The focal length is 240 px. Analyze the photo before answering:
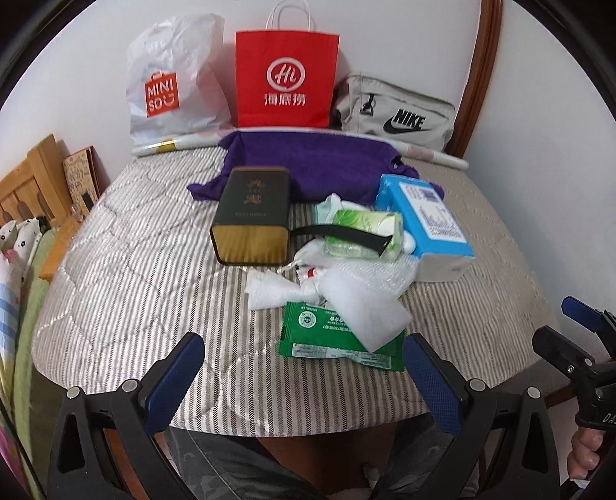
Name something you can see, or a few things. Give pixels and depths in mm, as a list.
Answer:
- red paper bag [287,77]: 402 mm
- grey Nike bag [396,111]: 457 mm
- blue carton [427,223]: 253 mm
- purple towel [308,161]: 423 mm
- dark tin box [252,219]: 221 mm
- white Miniso bag [173,84]: 322 mm

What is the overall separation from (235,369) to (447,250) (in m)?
0.252

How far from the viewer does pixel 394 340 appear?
0.222 m

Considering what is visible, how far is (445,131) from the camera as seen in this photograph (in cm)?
48.8

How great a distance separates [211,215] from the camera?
31.4 centimetres

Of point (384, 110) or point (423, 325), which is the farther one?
point (384, 110)

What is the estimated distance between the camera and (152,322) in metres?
0.208

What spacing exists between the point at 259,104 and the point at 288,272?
0.438 m

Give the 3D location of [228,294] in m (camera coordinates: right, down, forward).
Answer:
(-0.080, 0.030, 0.241)

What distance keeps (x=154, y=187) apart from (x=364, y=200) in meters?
0.370

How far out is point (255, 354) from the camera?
0.673 feet

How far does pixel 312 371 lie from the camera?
20.0 cm

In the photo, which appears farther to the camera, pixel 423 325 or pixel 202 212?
pixel 202 212

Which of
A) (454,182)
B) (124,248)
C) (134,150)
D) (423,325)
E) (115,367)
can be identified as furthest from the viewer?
(454,182)

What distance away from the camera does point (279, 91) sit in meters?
0.431

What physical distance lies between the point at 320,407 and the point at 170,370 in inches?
5.86

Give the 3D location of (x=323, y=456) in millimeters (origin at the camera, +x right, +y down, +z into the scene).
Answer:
(62, 630, 599)

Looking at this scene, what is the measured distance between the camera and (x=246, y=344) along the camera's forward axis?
0.690 feet
